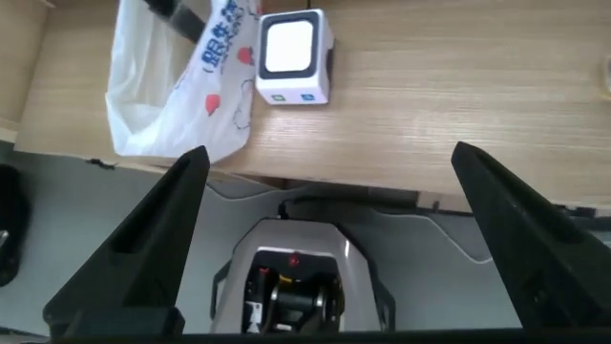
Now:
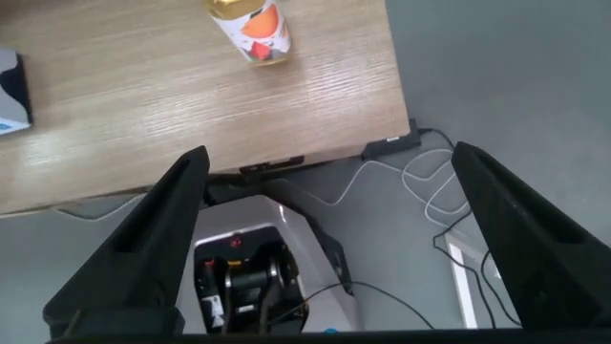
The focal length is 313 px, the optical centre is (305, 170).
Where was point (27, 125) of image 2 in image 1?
[326, 101]
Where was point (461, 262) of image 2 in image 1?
out of view
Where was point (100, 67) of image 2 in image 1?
[413, 64]
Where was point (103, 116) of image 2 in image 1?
[404, 111]
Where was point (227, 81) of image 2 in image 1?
[563, 109]
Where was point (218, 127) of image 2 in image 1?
[539, 155]
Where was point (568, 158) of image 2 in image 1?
out of view
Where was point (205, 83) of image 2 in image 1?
[534, 105]
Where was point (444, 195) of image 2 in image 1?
out of view
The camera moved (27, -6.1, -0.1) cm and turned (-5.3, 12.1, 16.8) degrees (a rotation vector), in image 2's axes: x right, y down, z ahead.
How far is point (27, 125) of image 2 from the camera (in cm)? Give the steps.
Match in image 1: (326, 101)
Lens distortion: small
Without the rotation = (326, 101) rotated by (5.3, -12.1, -16.8) degrees = (234, 76)
Disparity in x = 234 − 27 = 207 px
Pixels from centre = 234 − 305 = -71 px
Depth = (focal length × move right − pixels from centre × move ahead) / disparity = (313 × 27 − (-71) × (-0.1)) / 207 = (8451 − 7.1) / 207 = 8443.9 / 207 = 40.8 cm
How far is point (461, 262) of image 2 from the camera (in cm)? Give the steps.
Match in image 1: out of view, so can't triangulate
Depth ≈ 109.8 cm
